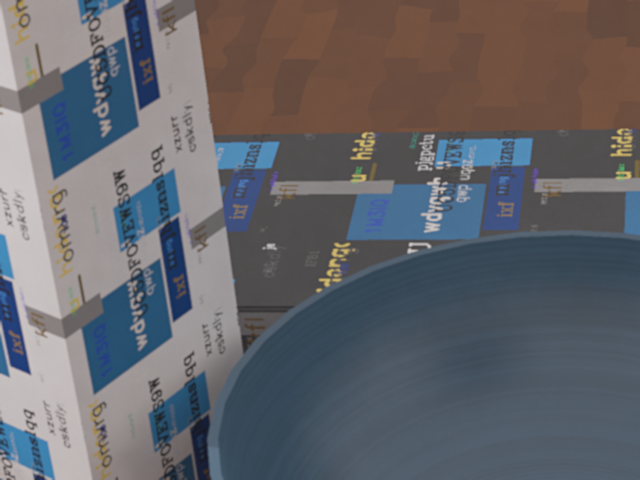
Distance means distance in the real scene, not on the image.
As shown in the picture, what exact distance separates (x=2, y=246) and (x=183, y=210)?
0.057 metres

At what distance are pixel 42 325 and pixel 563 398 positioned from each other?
18.2cm

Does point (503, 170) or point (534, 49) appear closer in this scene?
point (503, 170)

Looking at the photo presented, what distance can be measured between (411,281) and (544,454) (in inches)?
2.74

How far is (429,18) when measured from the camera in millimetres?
955

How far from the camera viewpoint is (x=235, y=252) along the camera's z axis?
29.35 inches

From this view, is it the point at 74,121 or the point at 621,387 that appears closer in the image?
the point at 74,121

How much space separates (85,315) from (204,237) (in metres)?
0.051

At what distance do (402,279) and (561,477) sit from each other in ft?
0.263

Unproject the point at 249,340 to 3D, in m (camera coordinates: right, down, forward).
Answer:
(-0.025, 0.035, 0.721)

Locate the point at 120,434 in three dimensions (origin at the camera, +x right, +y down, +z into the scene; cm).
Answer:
(-5.8, 5.7, 60.0)

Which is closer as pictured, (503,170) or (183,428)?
(183,428)

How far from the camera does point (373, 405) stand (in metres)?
0.654

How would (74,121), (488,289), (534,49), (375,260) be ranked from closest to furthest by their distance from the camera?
(74,121) → (488,289) → (375,260) → (534,49)

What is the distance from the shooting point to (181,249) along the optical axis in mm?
600

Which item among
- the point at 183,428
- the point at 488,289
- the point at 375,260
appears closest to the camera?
the point at 183,428

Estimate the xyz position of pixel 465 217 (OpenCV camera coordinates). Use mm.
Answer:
(53, -8, 751)

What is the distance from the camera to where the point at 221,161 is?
2.639 feet

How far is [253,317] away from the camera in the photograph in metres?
0.715

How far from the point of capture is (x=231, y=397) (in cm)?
60.3

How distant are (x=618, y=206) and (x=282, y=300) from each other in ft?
0.426

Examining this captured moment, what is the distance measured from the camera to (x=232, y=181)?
0.790 m

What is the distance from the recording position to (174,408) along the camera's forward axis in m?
0.617
